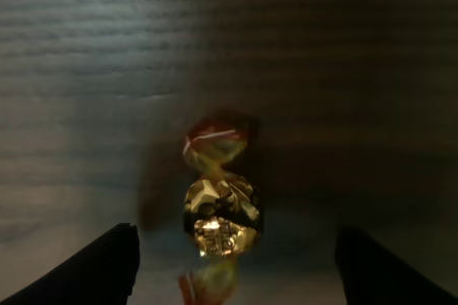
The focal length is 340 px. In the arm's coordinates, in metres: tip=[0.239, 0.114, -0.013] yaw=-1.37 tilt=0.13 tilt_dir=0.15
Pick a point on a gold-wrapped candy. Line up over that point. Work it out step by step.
Gold-wrapped candy: pixel (220, 204)
Going straight down, the gripper lands at: (242, 226)
Gap right in the picture ≈ -0.006 m
Gap up in the picture ≈ 0.012 m
Picture right, in the arm's axes = (cos(yaw), sin(yaw)) = (cos(-1.37), sin(-1.37)) = (0.199, -0.980)
Picture up, in the arm's axes = (-sin(yaw), cos(yaw)) = (0.980, 0.199)
Move = gap right × picture right + gap up × picture up = -0.006 × (0.199, -0.980) + 0.012 × (0.980, 0.199) = (0.011, 0.008) m
New position = tip + move = (0.239, 0.114) + (0.011, 0.008) = (0.250, 0.122) m
Distance to move = √(0.011² + 0.008²) = 0.014 m
Lined up before the move (within 0.02 m)? 0.014 < 0.02, so yes
